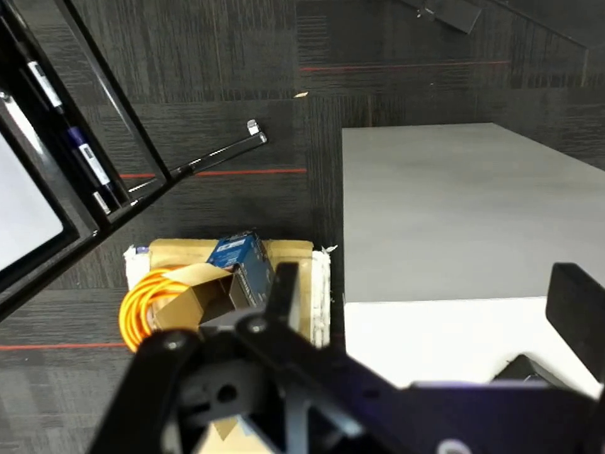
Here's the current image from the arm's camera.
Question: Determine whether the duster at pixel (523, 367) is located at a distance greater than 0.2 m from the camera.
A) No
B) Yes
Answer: B) Yes

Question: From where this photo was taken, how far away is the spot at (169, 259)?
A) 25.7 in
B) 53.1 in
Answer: B) 53.1 in

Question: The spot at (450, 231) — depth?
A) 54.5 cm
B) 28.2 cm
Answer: A) 54.5 cm

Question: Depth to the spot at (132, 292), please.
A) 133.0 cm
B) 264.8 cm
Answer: A) 133.0 cm

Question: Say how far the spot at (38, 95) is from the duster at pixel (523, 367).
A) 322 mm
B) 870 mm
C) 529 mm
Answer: B) 870 mm

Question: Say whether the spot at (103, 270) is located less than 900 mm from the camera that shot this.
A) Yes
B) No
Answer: B) No

